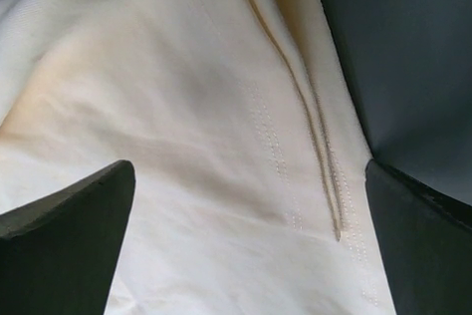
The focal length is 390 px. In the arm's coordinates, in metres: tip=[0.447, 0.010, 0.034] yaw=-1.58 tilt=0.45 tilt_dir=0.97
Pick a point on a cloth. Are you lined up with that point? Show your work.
Cloth: at (172, 51)
Going straight down, the gripper lands at: (261, 148)
Gap right in the picture ≈ -0.034 m
Gap up in the picture ≈ 0.038 m
Picture right, in the arm's axes = (cos(yaw), sin(yaw)) = (cos(-1.58), sin(-1.58)) = (-0.009, -1.000)
Picture up, in the arm's axes = (-sin(yaw), cos(yaw)) = (1.000, -0.009)
Move = gap right · picture right + gap up · picture up = -0.034 · (-0.009, -1.000) + 0.038 · (1.000, -0.009) = (0.038, 0.034) m
Target = tip + move = (0.447, 0.010) + (0.038, 0.034) = (0.485, 0.044) m
Length of the move = √(0.038² + 0.034²) = 0.051 m
Lined up (within 0.02 m)? 0.051 ≥ 0.02, so no
